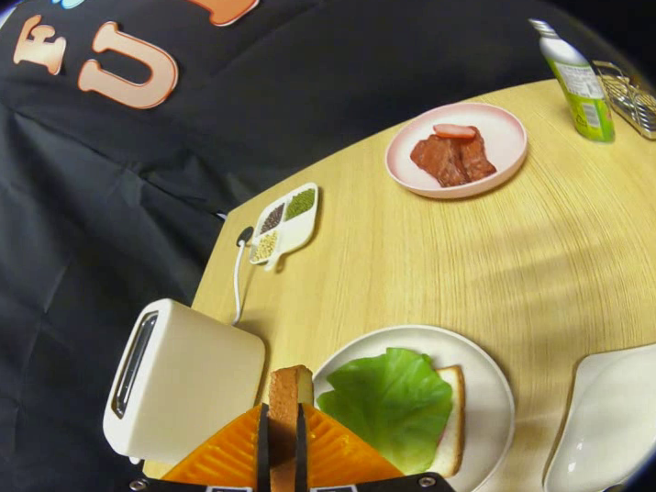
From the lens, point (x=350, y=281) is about 36.9 cm away.
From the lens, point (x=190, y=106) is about 67.2 cm away.
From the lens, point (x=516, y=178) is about 29.4 cm away.
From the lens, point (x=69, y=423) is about 47.0 cm away.
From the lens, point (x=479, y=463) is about 14.1 cm away.
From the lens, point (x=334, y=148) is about 74.8 cm away.
